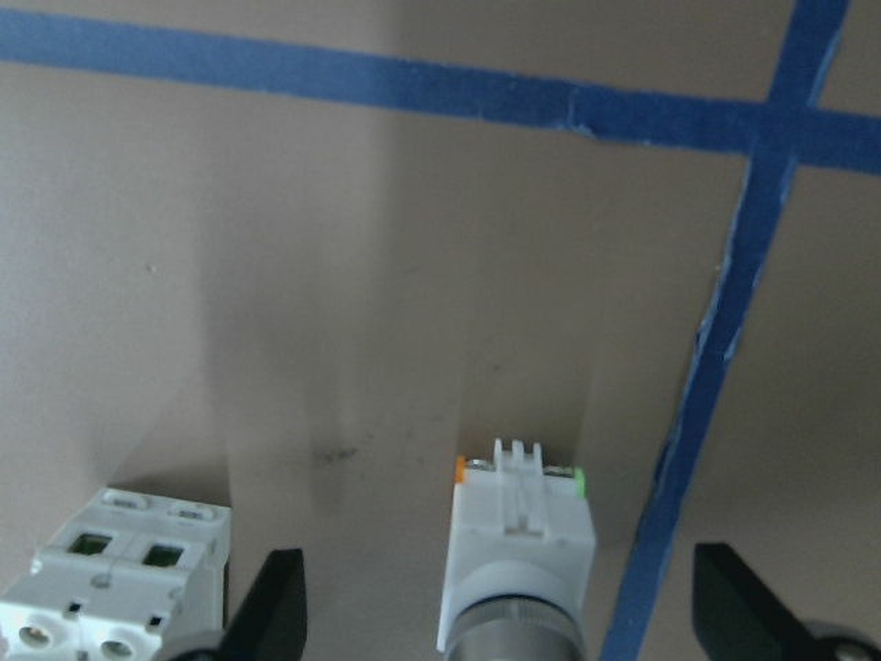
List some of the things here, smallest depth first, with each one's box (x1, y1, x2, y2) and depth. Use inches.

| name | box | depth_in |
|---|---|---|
| white circuit breaker | [438, 441, 596, 661] | 5.0 |
| white circuit breaker | [0, 489, 230, 661] | 5.7 |

